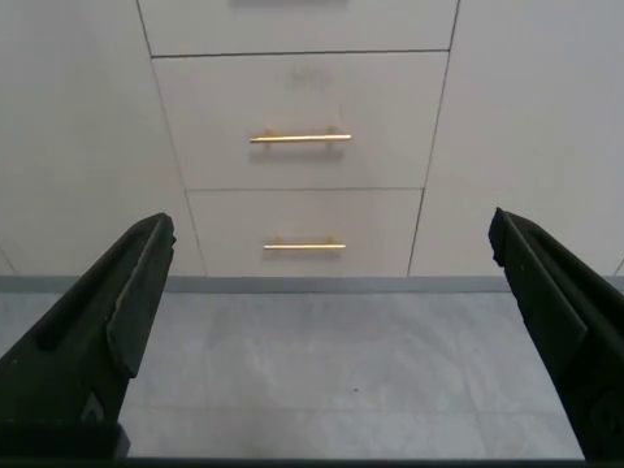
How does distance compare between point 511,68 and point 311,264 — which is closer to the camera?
point 511,68

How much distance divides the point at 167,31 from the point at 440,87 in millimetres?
391

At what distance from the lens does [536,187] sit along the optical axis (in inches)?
29.63

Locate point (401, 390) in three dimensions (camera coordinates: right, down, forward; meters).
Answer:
(0.161, 0.284, 0.770)

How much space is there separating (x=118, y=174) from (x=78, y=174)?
7.0cm

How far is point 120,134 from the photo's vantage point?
0.666m

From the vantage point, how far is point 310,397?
2.479ft

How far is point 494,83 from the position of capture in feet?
2.029

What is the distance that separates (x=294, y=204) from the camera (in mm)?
773

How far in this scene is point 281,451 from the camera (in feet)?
2.288

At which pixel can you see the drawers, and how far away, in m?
(300, 117), 0.652 m

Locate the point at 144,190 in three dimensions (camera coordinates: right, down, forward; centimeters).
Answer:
(-29.7, -7.7, 74.5)

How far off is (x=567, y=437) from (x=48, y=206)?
1.000m

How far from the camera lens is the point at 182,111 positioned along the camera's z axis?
25.22 inches

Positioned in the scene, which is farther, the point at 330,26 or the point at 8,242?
the point at 8,242

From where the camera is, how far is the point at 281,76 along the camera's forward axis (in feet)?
1.988

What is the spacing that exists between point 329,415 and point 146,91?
60.3 cm
